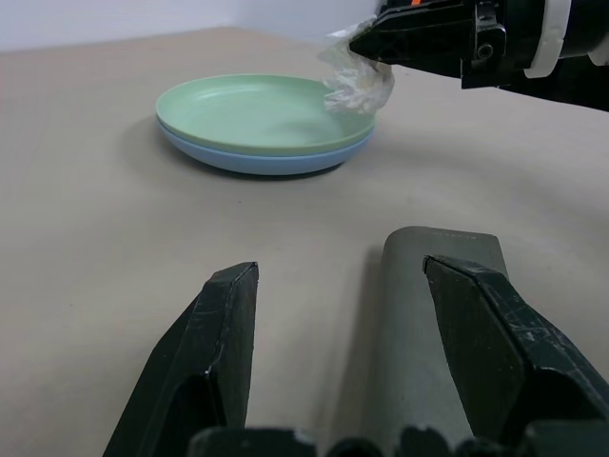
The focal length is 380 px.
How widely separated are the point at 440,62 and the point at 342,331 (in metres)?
0.162

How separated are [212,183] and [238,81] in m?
0.188

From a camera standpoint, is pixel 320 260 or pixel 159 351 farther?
pixel 320 260

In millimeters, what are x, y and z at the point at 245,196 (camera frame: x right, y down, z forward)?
(-41, -23, 258)

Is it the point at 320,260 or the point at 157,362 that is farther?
the point at 320,260

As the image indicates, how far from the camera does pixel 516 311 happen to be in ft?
0.227

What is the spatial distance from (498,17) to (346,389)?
196mm

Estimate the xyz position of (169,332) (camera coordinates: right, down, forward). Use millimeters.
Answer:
(-24, 19, 68)

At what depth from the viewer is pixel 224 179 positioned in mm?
273

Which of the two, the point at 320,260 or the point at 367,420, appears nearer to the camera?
the point at 367,420

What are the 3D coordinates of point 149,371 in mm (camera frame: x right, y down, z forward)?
(-25, 23, 61)

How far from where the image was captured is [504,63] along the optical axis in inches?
7.90

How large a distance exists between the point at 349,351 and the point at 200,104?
28.9 cm

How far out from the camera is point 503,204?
280 mm

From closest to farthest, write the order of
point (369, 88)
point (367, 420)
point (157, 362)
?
point (157, 362) < point (367, 420) < point (369, 88)

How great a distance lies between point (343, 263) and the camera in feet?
0.705

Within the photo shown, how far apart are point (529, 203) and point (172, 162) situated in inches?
10.75

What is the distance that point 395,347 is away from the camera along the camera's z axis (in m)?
0.158

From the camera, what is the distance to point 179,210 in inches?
9.41

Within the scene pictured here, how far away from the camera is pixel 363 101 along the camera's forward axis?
0.264 meters

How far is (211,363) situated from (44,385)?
4.95 inches

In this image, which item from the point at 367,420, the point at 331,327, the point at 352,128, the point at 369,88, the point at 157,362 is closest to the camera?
the point at 157,362

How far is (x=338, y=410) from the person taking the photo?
14.6 centimetres
